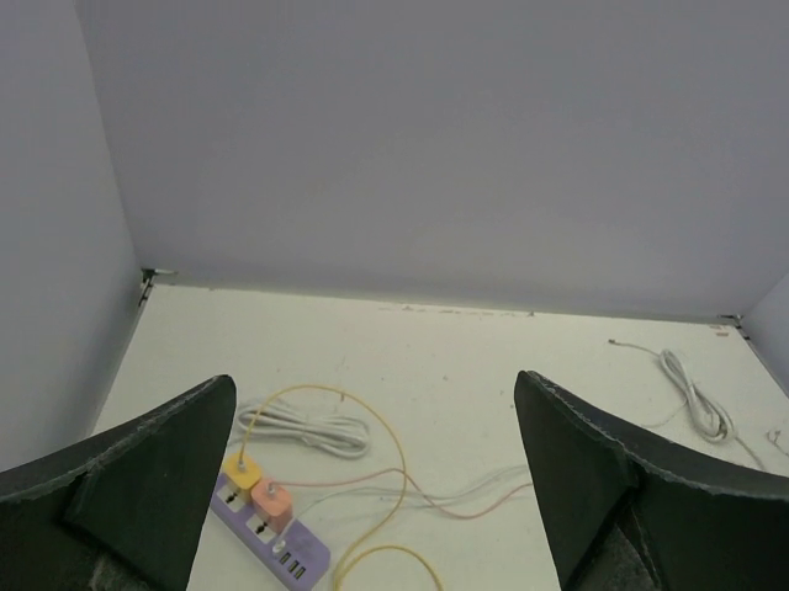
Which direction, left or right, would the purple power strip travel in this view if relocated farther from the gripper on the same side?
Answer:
Left.
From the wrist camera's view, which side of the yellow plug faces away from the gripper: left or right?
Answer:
Left.
